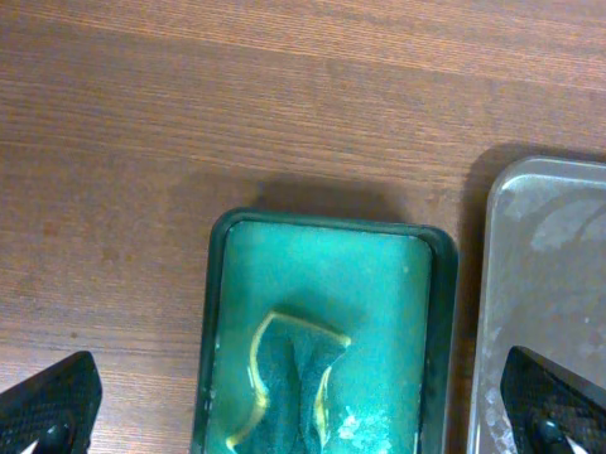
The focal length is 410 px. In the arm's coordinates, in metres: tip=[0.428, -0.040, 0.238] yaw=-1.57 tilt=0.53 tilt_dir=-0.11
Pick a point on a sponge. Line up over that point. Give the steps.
Sponge: pixel (296, 347)
Spot straight below the gripper: (283, 290)
Offset right in the picture ≈ 0.010 m
Offset up in the picture ≈ -0.041 m
Picture right, in the arm's axes = (cos(yaw), sin(yaw)) = (cos(-1.57), sin(-1.57)) = (0.001, -1.000)
Picture up, in the arm's axes = (-sin(yaw), cos(yaw)) = (1.000, 0.001)
Move = offset right × picture right + offset up × picture up = 0.010 × (0.001, -1.000) + (-0.041) × (1.000, 0.001) = (-0.041, -0.010) m
New position = tip + move = (0.428, -0.040) + (-0.041, -0.010) = (0.387, -0.050) m
Length of the move = √((-0.041)² + (-0.010)²) = 0.042 m
Lined up already (within 0.02 m)? 0.042 ≥ 0.02, so no
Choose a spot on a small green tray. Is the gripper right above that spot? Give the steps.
Small green tray: pixel (431, 235)
Spot straight below the gripper: (283, 290)
Offset right in the picture ≈ 0.117 m
Offset up in the picture ≈ 0.046 m
Picture right, in the arm's axes = (cos(yaw), sin(yaw)) = (cos(-1.57), sin(-1.57)) = (0.001, -1.000)
Picture up, in the arm's axes = (-sin(yaw), cos(yaw)) = (1.000, 0.001)
Move = offset right × picture right + offset up × picture up = 0.117 × (0.001, -1.000) + 0.046 × (1.000, 0.001) = (0.046, -0.117) m
New position = tip + move = (0.428, -0.040) + (0.046, -0.117) = (0.474, -0.157) m
Length of the move = √(0.046² + (-0.117)²) = 0.126 m
Lined up (within 0.02 m)? 0.126 ≥ 0.02, so no
